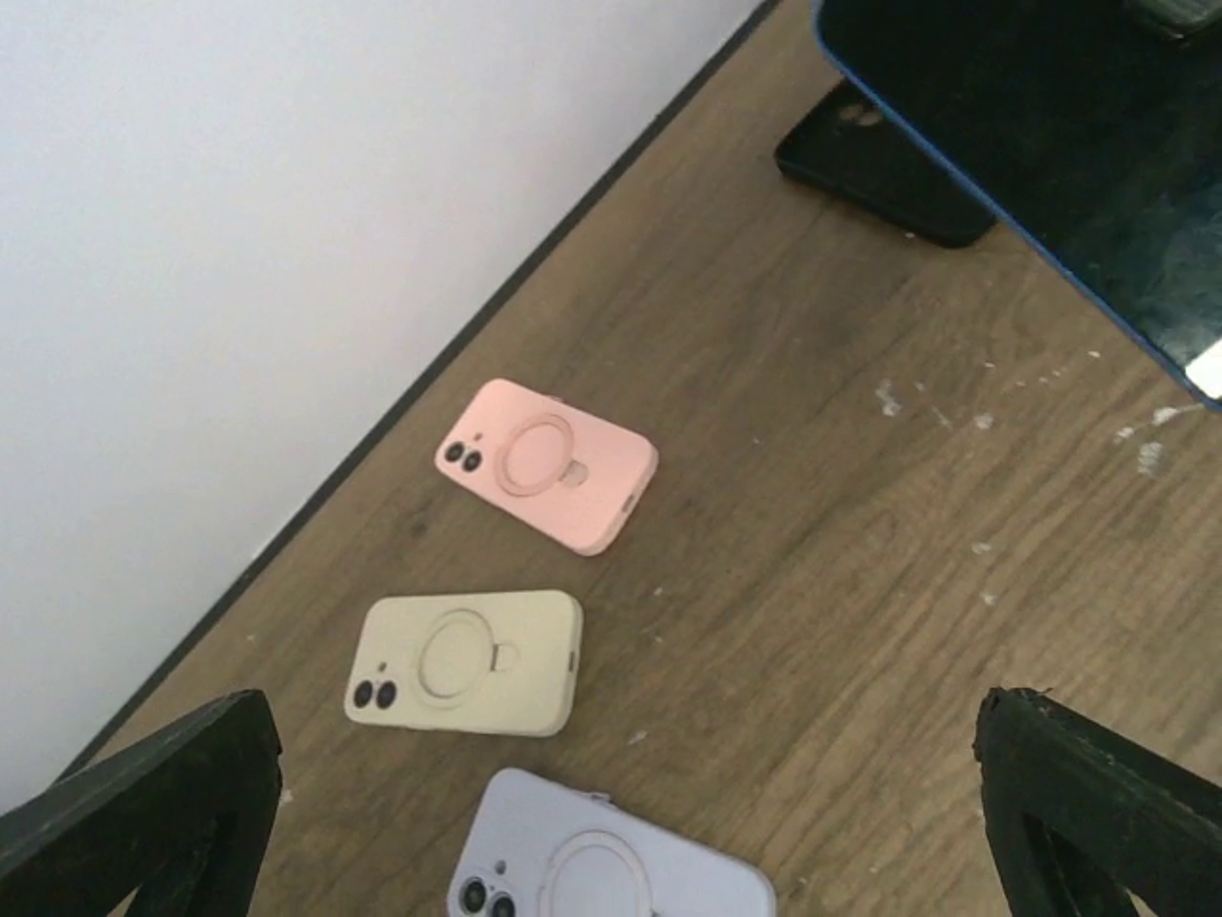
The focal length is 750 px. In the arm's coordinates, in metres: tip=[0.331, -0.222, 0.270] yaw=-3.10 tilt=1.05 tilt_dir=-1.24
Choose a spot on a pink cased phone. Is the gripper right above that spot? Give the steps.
Pink cased phone: at (562, 469)
Going straight down, the gripper lands at: (920, 853)
Gap right in the image: about -0.159 m
Gap up in the image: about 0.210 m
Image right, in the arm's axes = (cos(yaw), sin(yaw)) = (cos(-3.10), sin(-3.10)) = (-0.999, -0.042)
Image up, in the arm's axes = (-sin(yaw), cos(yaw)) = (0.042, -0.999)
Move = gap right * image right + gap up * image up = -0.159 * (-0.999, -0.042) + 0.210 * (0.042, -0.999) = (0.168, -0.203) m
New position = tip + move = (0.331, -0.222) + (0.168, -0.203) = (0.499, -0.425) m
Distance to move = sqrt(0.168^2 + (-0.203)^2) = 0.264 m
Lined up (within 0.02 m)? 0.264 >= 0.02, so no
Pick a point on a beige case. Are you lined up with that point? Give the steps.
Beige case: at (464, 663)
Going straight down, the gripper lands at: (920, 853)
Gap right in the image: about -0.220 m
Gap up in the image: about 0.102 m
Image right, in the arm's axes = (cos(yaw), sin(yaw)) = (cos(-3.10), sin(-3.10)) = (-0.999, -0.042)
Image up, in the arm's axes = (-sin(yaw), cos(yaw)) = (0.042, -0.999)
Move = gap right * image right + gap up * image up = -0.220 * (-0.999, -0.042) + 0.102 * (0.042, -0.999) = (0.224, -0.093) m
New position = tip + move = (0.331, -0.222) + (0.224, -0.093) = (0.555, -0.315) m
Distance to move = sqrt(0.224^2 + (-0.093)^2) = 0.243 m
Lined up (within 0.02 m)? 0.243 >= 0.02, so no
